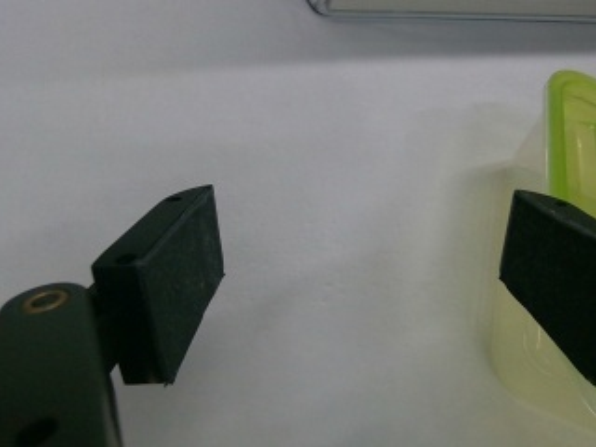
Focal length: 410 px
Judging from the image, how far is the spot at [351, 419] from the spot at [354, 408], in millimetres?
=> About 3 millimetres.
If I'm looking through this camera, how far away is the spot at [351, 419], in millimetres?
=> Maybe 124 millimetres.
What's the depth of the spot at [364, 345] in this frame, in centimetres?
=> Looks like 13.8 centimetres.
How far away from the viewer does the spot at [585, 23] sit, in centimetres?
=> Looks like 32.7 centimetres.
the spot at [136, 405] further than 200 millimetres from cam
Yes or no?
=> no
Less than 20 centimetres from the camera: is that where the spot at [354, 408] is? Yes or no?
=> yes
